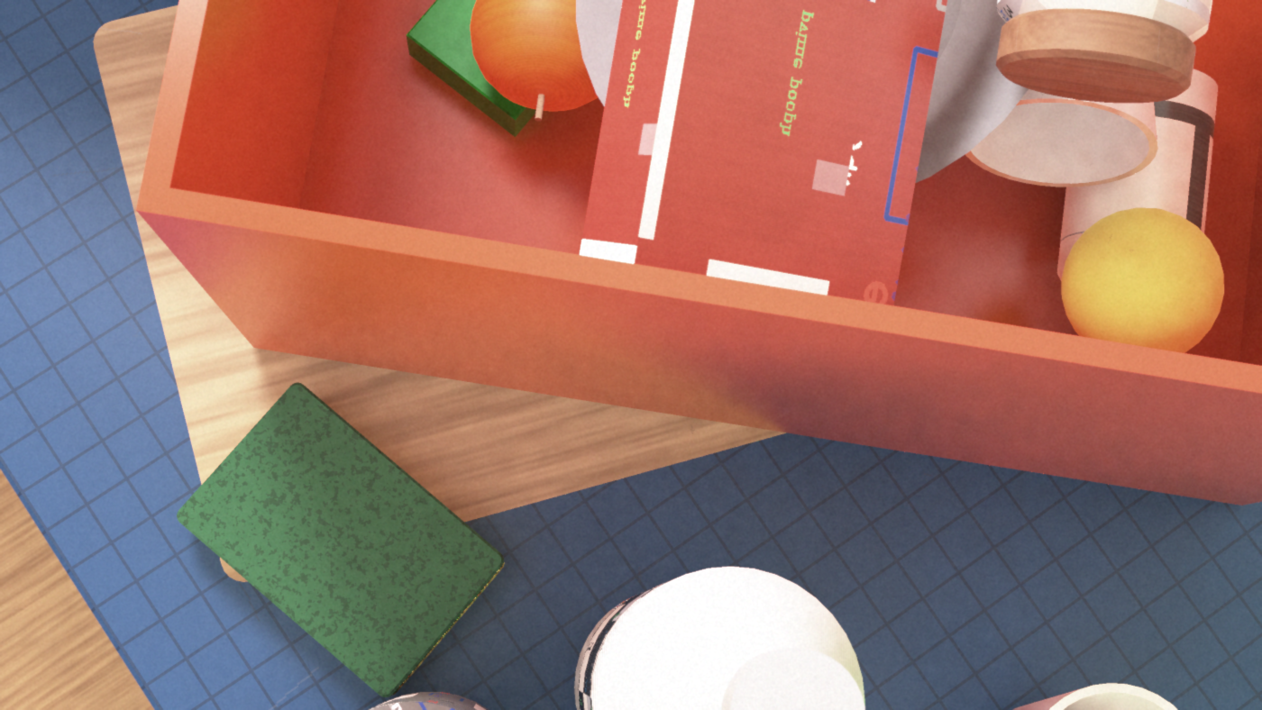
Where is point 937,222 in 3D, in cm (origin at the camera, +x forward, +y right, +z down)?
(71.2, 12.5, -5.4)

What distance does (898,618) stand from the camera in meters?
0.688

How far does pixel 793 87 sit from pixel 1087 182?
0.191m

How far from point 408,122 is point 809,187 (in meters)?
0.227

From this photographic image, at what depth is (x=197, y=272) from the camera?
0.547 metres

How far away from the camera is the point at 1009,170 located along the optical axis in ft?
2.212

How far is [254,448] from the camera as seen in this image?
655 mm

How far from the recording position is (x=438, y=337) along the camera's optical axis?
599mm

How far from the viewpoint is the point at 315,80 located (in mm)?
687

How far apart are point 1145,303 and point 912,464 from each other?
12.9 cm

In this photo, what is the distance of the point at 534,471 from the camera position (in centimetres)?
68.7

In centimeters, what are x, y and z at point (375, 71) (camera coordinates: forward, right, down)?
(70.7, -10.3, -11.5)

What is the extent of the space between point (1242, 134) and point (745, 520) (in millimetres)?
264

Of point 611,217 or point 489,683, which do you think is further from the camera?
point 489,683

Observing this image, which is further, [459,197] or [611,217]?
[459,197]

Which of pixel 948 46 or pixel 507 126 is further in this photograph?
pixel 507 126

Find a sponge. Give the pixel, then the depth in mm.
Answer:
[342,540], 652 mm

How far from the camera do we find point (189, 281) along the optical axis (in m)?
0.690
